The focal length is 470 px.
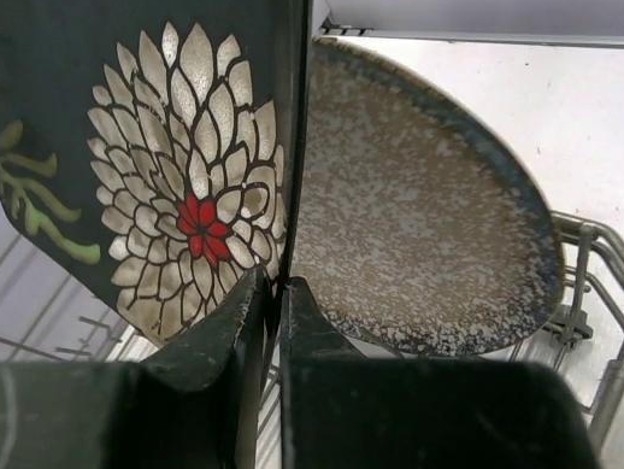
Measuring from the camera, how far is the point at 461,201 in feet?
0.72

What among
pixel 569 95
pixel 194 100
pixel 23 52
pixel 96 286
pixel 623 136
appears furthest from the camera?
pixel 569 95

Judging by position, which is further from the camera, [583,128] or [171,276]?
[583,128]

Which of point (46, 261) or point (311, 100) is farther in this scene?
point (46, 261)

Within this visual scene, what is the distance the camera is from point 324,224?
287 millimetres

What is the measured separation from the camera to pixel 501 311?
0.892 feet

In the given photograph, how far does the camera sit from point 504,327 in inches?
10.96

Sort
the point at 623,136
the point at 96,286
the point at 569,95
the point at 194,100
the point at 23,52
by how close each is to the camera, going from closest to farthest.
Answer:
the point at 194,100 < the point at 23,52 < the point at 96,286 < the point at 623,136 < the point at 569,95

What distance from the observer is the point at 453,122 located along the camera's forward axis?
17.8 cm

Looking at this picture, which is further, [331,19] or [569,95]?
[331,19]

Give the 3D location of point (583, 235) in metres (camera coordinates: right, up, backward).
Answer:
(0.132, -0.001, -0.234)

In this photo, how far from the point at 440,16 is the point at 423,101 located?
18.43 inches

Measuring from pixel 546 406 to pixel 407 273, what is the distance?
0.26m

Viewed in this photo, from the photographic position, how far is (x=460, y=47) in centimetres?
53.3

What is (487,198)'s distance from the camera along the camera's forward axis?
0.21 meters

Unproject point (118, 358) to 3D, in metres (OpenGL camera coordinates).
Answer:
(-0.213, -0.136, -0.510)

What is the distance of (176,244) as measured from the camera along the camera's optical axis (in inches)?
6.41

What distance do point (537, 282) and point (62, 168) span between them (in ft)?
0.72

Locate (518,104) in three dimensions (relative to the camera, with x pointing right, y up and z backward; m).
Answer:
(0.201, 0.127, -0.465)

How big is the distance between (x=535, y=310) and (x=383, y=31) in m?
0.48

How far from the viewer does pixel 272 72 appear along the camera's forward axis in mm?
109

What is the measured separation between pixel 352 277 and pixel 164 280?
0.17 m

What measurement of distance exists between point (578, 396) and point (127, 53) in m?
0.35
